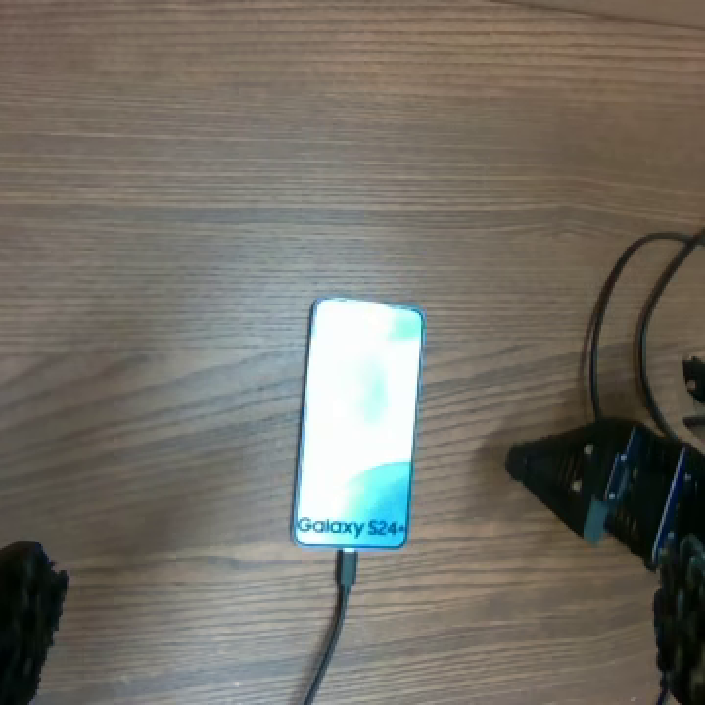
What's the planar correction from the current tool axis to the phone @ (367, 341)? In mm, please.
1 right and 105 down
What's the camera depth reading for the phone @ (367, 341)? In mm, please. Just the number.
417
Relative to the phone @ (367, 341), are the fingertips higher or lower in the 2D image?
lower
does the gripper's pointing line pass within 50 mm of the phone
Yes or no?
no
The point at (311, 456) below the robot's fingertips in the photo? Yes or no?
no
